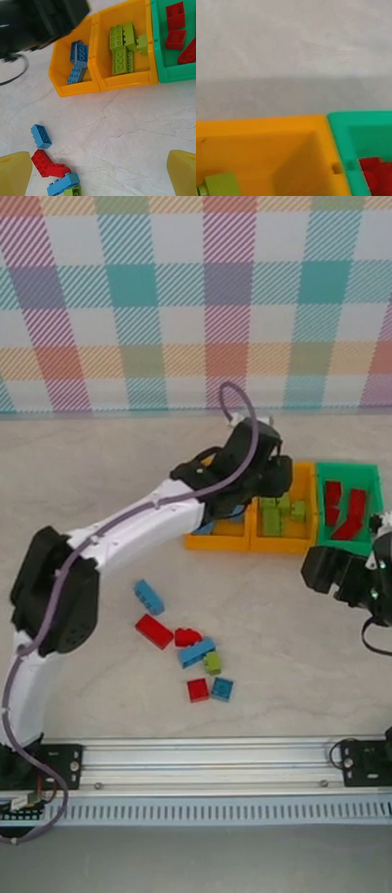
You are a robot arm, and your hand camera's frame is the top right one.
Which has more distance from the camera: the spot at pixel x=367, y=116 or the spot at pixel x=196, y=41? The spot at pixel x=196, y=41.
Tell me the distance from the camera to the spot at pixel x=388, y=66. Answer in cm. 39.7 cm.
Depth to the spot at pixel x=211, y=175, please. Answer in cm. 23.6 cm.
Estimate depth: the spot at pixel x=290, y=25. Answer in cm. 37.3 cm.
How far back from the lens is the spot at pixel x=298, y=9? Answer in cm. 38.9 cm.
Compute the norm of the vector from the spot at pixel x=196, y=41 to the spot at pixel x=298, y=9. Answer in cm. 11.6 cm.
